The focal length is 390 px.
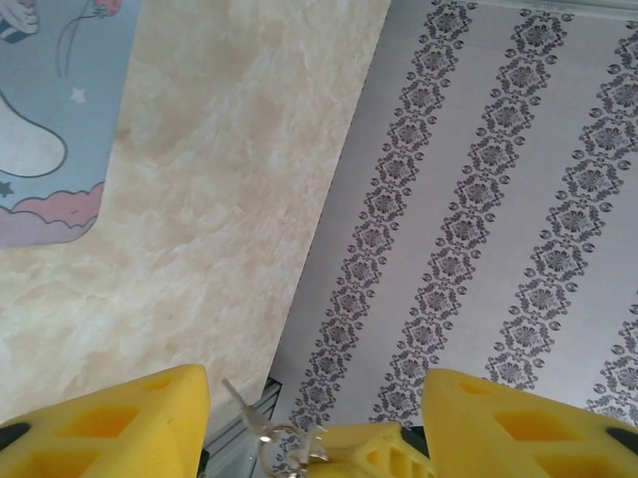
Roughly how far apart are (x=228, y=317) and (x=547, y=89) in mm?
545

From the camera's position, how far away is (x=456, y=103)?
60.8cm

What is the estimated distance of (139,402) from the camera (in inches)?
2.82

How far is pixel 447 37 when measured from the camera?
611 millimetres

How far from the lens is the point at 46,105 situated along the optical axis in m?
0.134

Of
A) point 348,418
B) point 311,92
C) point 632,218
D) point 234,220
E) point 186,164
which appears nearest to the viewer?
point 186,164

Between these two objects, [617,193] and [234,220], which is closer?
[234,220]

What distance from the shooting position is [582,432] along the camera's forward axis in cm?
6.2

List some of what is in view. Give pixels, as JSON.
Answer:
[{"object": "ring", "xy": [242, 406]}]

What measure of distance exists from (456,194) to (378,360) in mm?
300

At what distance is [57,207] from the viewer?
150mm

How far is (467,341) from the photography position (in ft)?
1.981

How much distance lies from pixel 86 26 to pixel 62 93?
25 mm

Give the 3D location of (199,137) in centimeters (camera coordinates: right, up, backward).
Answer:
(-9.0, 8.4, -31.5)

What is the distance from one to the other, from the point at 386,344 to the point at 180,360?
0.364m

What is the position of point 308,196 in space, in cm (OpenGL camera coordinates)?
(-0.5, 6.3, -54.3)

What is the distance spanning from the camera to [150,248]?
308 millimetres

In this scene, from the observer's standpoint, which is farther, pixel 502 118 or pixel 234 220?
pixel 502 118
